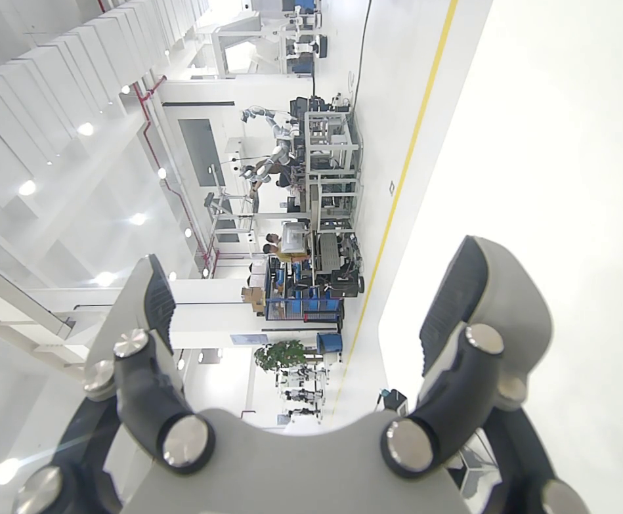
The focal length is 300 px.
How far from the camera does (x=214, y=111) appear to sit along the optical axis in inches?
250.01

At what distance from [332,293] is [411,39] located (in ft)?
11.338

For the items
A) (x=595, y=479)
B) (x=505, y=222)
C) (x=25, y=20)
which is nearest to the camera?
(x=595, y=479)

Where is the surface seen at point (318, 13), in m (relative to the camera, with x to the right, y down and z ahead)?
(0.138, -4.950, 5.555)

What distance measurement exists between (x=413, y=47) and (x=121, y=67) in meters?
4.142

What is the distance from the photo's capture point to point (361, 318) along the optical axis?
14.782 feet

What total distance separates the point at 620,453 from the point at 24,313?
15.935ft

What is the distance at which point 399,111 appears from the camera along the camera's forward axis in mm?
2656

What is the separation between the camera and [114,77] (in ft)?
12.773

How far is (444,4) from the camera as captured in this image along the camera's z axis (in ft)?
5.829

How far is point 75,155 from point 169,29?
2.809 meters

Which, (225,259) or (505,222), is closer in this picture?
(505,222)

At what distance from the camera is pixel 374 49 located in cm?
327.9

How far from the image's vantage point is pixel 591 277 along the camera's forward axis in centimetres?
27.3

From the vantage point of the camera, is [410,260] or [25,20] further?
[25,20]

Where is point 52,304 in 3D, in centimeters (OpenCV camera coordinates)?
(-358.7, 63.6, 394.9)

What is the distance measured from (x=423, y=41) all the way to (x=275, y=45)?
519.1cm

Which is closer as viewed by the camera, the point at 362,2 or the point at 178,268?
the point at 362,2

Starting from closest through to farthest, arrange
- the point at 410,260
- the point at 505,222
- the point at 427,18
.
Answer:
the point at 505,222
the point at 410,260
the point at 427,18

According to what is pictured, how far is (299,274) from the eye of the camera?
16.399 ft

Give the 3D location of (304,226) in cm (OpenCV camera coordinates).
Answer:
(-12.2, -52.1, 481.5)

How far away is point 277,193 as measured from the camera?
5.049 metres

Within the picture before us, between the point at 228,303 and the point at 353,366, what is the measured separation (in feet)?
8.931
